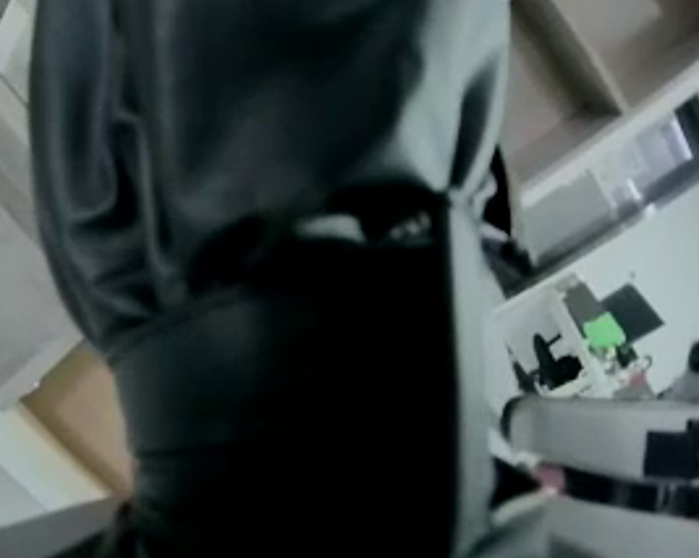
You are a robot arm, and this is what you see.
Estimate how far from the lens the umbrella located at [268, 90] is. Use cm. Approx. 7.0 cm
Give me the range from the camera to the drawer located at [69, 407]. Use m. Approx. 0.230 m
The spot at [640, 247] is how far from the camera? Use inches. Approx. 130.2 in
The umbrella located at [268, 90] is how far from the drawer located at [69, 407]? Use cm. Approx. 27.4 cm
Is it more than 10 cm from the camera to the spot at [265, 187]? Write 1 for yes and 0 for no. 0
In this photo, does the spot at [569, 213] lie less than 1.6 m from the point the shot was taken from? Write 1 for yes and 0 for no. 0
